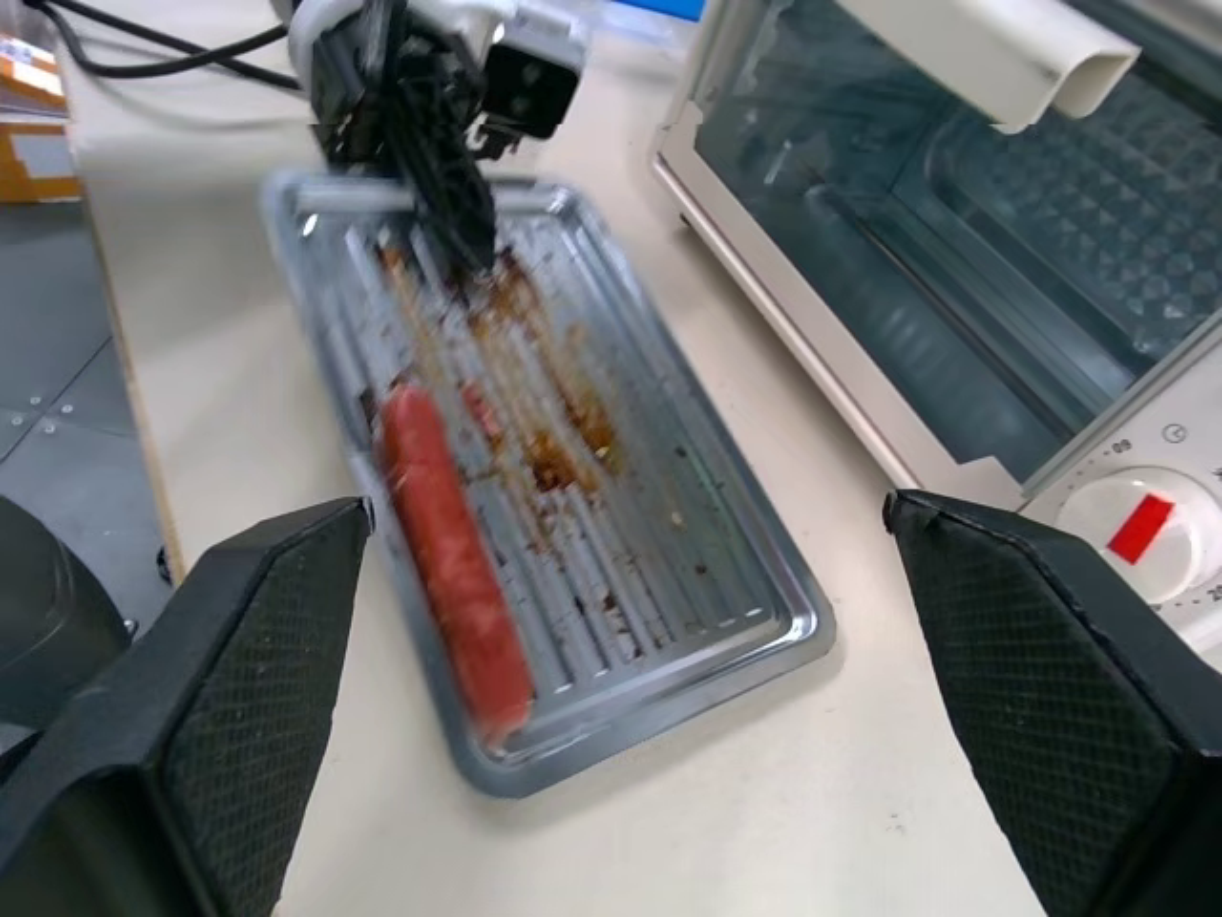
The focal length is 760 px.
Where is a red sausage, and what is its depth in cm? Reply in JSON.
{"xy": [472, 619], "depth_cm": 21.4}
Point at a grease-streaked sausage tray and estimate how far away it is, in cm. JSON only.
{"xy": [659, 591], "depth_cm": 26.8}
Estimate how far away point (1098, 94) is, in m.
0.229
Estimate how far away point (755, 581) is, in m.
0.282
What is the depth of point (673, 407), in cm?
32.2
